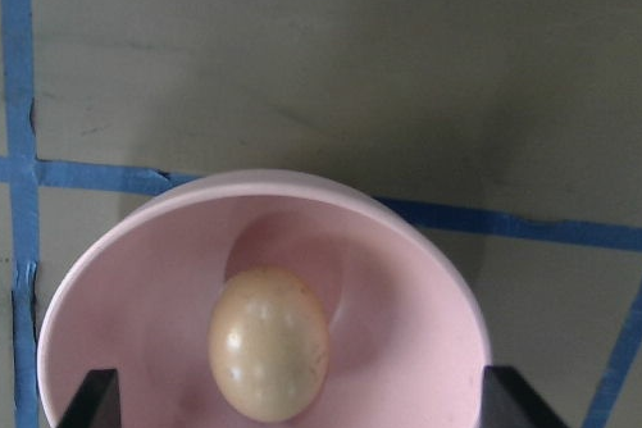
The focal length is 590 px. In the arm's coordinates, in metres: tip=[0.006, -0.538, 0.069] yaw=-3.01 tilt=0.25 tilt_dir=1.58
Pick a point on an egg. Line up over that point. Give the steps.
Egg: at (268, 335)
Spot straight below the gripper: (291, 305)
Gap right in the picture ≈ -0.007 m
Gap up in the picture ≈ -0.007 m
Picture right, in the arm's axes = (cos(yaw), sin(yaw)) = (cos(-3.01), sin(-3.01)) = (-0.991, -0.131)
Picture up, in the arm's axes = (-sin(yaw), cos(yaw)) = (0.131, -0.991)
Move = gap right * picture right + gap up * picture up = -0.007 * (-0.991, -0.131) + (-0.007) * (0.131, -0.991) = (0.006, 0.008) m
Goal = tip + move = (0.006, -0.538) + (0.006, 0.008) = (0.012, -0.530) m
Length of the move = sqrt(0.006^2 + 0.008^2) = 0.010 m
Lined up before moving (within 0.02 m)? 0.010 < 0.02, so yes
